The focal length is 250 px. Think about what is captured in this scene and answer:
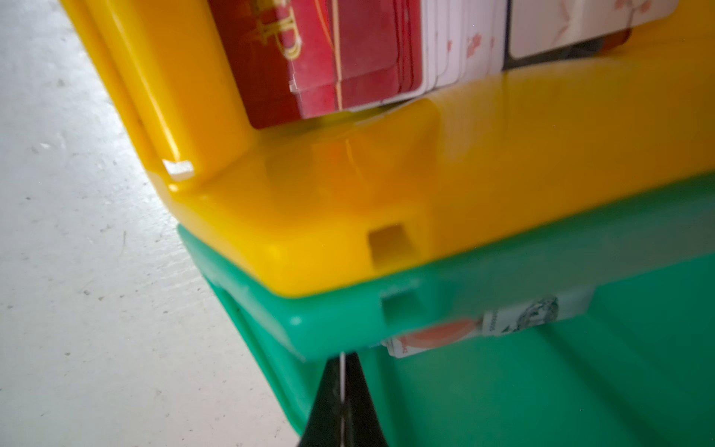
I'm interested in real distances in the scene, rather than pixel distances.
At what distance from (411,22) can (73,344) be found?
0.693ft

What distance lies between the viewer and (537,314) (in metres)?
0.132

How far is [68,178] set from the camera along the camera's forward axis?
99 mm

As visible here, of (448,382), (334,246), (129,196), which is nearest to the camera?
(334,246)

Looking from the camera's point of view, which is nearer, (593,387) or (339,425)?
(339,425)

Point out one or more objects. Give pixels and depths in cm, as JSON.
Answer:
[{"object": "green bin", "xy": [542, 386], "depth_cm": 11.6}, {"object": "red circle", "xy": [464, 332], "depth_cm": 13.6}]

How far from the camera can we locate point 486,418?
11.1cm

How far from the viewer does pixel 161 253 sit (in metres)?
0.117

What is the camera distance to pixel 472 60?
0.269 feet

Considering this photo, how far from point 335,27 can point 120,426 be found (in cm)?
24.9

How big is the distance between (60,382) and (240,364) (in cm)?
10.0

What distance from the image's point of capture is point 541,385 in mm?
116

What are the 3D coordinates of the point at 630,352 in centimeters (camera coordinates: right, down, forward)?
(13.4, 5.8, 11.7)

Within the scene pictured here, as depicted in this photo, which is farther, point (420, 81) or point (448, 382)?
point (448, 382)

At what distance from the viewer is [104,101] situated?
9.0 centimetres

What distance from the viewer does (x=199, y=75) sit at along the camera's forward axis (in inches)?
2.51

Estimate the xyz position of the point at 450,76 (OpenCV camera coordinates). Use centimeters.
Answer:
(3.5, -4.5, 8.3)

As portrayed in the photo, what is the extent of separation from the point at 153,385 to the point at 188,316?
0.059 m
